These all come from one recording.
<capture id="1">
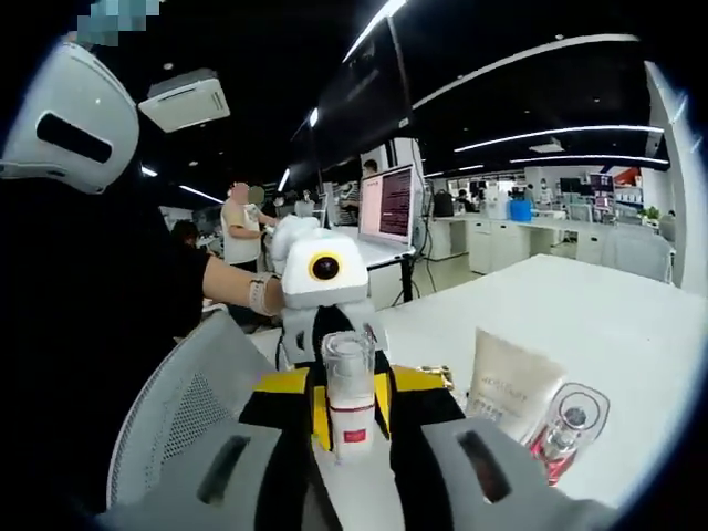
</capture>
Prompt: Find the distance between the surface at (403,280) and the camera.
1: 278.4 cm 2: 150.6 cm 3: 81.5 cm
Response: 3

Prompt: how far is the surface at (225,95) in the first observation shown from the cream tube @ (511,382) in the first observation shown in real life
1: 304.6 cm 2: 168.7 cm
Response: 1

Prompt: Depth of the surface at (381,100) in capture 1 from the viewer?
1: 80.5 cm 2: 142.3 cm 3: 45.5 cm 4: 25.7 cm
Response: 3

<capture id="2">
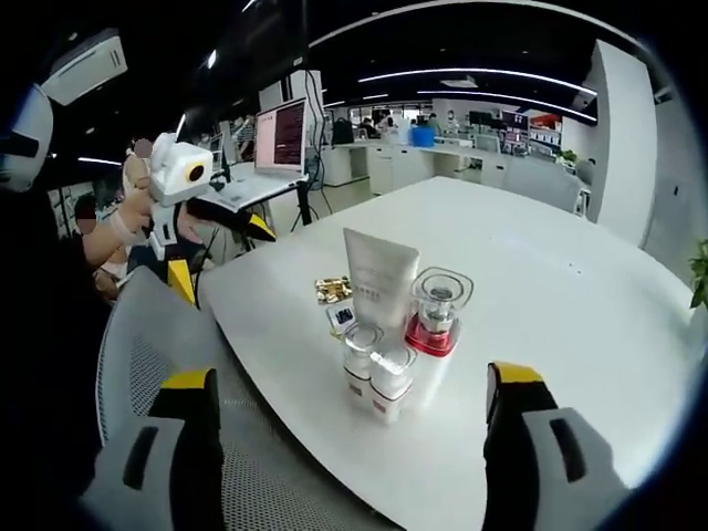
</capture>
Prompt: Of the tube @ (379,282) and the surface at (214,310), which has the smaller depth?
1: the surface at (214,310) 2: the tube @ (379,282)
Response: 2

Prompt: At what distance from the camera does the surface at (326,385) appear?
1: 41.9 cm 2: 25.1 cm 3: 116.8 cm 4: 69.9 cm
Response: 2

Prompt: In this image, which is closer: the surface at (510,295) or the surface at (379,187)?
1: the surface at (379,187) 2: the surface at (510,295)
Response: 2

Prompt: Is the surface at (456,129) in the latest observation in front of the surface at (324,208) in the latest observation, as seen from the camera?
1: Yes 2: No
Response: 2

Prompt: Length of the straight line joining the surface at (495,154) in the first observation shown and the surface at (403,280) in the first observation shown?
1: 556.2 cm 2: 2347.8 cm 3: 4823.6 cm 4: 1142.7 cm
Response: 1

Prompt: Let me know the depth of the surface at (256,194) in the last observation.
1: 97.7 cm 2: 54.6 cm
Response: 2

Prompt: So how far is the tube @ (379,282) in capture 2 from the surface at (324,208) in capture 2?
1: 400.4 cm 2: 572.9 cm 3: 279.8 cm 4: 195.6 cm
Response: 3

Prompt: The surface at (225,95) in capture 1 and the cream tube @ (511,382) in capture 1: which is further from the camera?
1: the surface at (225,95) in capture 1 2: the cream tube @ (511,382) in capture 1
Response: 1

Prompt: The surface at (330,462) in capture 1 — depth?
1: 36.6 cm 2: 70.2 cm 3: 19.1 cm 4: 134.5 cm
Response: 3

